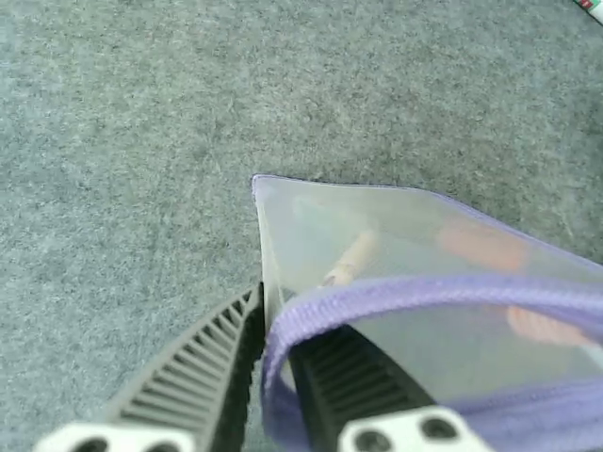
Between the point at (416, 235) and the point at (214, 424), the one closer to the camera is the point at (214, 424).
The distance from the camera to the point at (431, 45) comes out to two hundred seventy-five millimetres.
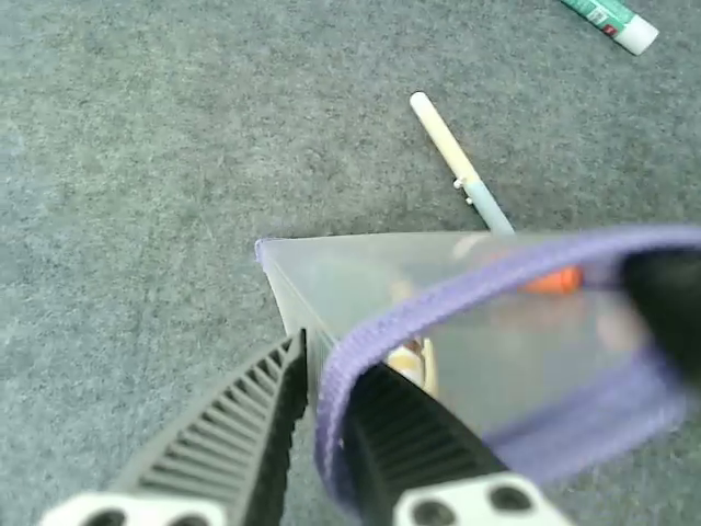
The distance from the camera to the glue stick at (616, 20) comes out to two hundred ninety-nine millimetres.
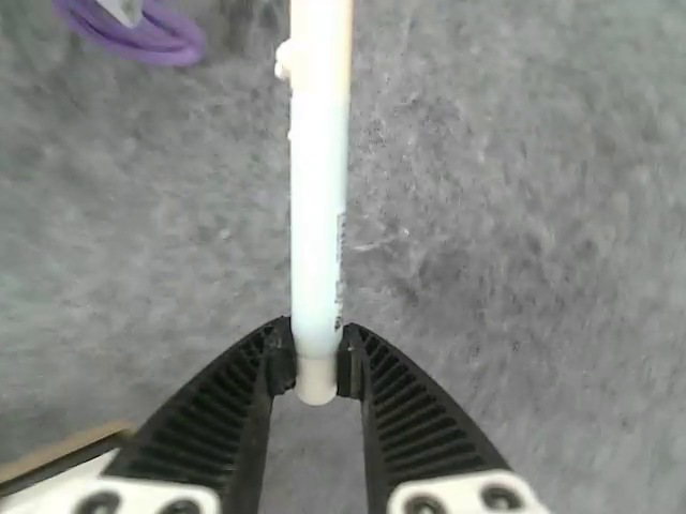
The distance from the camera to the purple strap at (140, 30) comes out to one hundred ninety-seven millimetres.
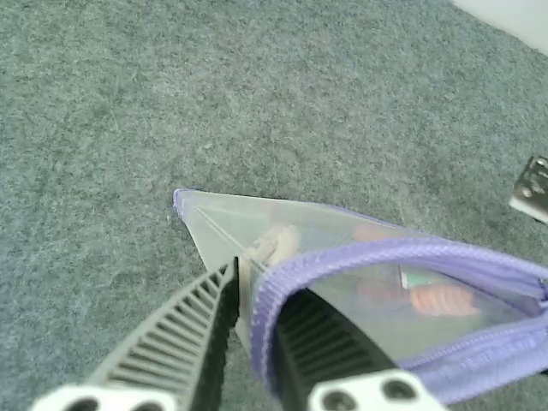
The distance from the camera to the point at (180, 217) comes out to two hundred fifty-six millimetres.
